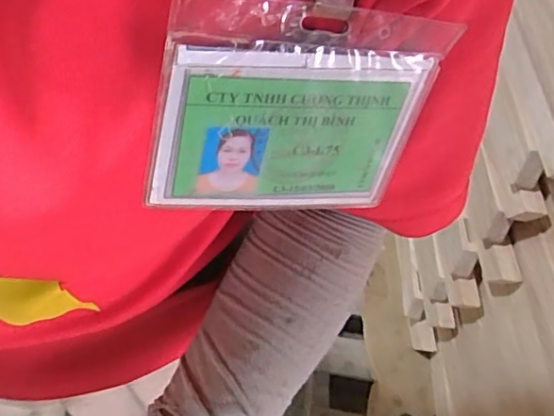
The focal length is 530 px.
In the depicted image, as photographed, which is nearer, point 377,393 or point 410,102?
point 410,102

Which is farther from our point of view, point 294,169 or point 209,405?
point 209,405

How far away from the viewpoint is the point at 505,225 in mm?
862

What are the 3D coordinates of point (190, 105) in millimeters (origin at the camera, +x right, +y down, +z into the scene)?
(-29, -34, 169)

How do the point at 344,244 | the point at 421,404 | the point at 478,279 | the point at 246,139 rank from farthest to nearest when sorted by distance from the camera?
the point at 421,404, the point at 478,279, the point at 344,244, the point at 246,139

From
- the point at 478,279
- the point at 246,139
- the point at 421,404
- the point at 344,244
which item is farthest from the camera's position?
the point at 421,404

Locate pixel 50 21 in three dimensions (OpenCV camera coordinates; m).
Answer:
(-0.069, -0.057, 0.148)

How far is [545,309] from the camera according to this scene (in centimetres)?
80.6

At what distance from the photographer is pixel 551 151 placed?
73.8cm

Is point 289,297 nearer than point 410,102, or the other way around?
point 410,102

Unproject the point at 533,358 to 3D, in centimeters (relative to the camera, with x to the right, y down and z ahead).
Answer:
(36.0, 20.9, 83.0)

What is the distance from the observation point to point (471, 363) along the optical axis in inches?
40.15

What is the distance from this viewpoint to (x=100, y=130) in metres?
0.17

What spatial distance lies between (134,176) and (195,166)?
0.02 meters

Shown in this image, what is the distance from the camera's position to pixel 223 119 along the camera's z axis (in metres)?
0.18

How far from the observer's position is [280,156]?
0.639 feet

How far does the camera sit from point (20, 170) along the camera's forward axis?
17.0cm

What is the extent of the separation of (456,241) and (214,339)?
74.9cm

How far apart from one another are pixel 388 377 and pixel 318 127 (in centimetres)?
105.2

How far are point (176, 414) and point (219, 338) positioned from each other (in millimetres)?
44

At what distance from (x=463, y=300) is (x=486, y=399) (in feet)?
0.52

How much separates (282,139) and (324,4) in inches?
1.97

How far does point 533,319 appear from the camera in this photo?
0.83 meters
